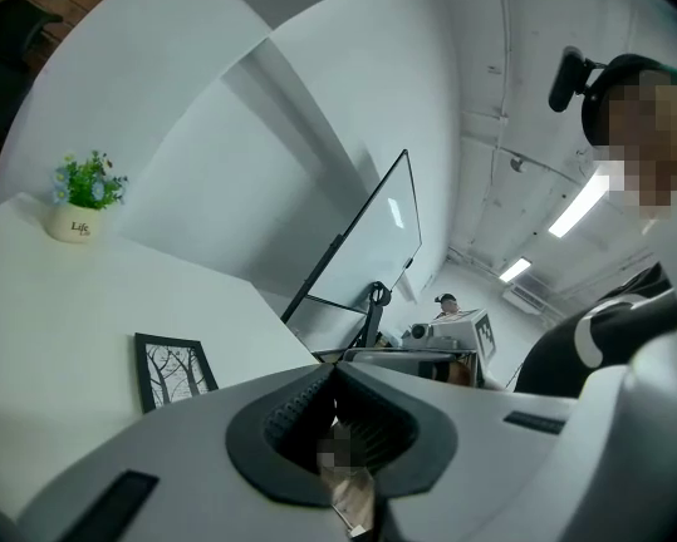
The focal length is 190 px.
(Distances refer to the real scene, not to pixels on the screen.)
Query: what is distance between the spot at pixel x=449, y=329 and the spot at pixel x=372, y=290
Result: roughly 1228 millimeters
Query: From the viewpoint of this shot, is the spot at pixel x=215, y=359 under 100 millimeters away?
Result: nope
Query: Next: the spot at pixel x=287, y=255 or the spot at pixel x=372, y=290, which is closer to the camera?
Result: the spot at pixel x=287, y=255
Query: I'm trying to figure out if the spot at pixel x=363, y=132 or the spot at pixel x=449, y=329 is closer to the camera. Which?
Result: the spot at pixel x=449, y=329
